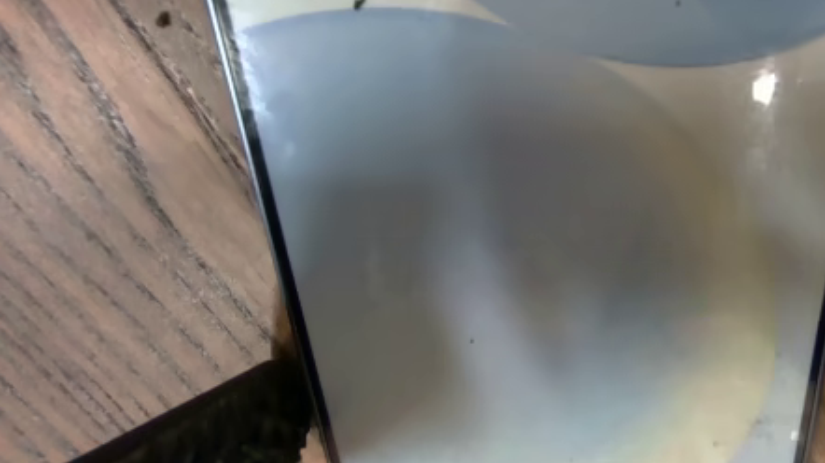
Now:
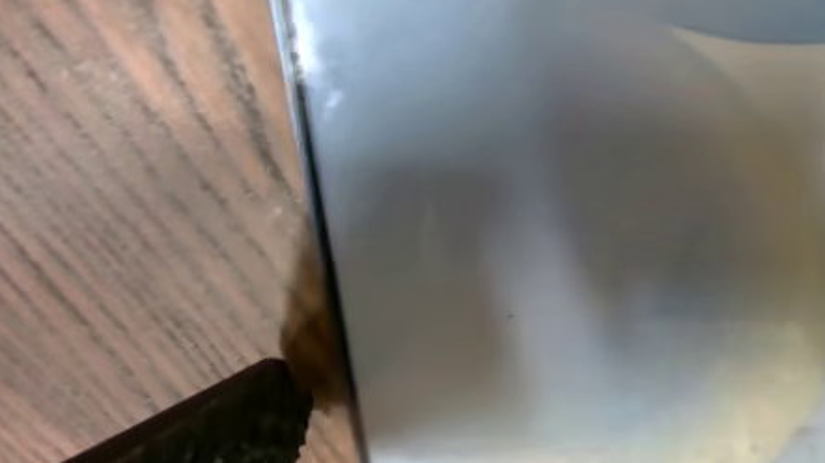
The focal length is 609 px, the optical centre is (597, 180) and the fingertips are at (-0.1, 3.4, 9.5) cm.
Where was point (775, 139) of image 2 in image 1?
[699, 152]
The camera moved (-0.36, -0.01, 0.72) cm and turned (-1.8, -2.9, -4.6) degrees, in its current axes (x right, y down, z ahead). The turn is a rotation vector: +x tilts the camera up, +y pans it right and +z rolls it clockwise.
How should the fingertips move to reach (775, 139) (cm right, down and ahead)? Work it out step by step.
In image 1: (699, 152)
Lens distortion: small
Corrected for the turn = (699, 152) rotated by (1.8, 2.9, 4.6) degrees = (734, 142)
Shift in x = 734 − 775 = -41 px
Pixels from centre = 734 − 597 = 137 px
Depth = (focal length × move right − pixels from centre × move ahead) ÷ shift = (609 × (-0.36) − 137 × 0.72) ÷ (-41) = (-219.24 − 98.64) ÷ (-41) = -317.88 ÷ (-41) = 7.8 cm
Right of the camera = (x − centre x) × depth ÷ focal length = (775 − 597) × 7.8 ÷ 609 = 2.3 cm
Down from the camera = (y − centre y) × depth ÷ focal length = (139 − 180) × 7.8 ÷ 609 = -0.5 cm
Offset = (right, down, depth) − fingertips = (2.3, -0.5, 7.8) − (-0.1, 3.4, 9.5) = (2.4, -3.9, -1.7) cm
Between the fingers? no
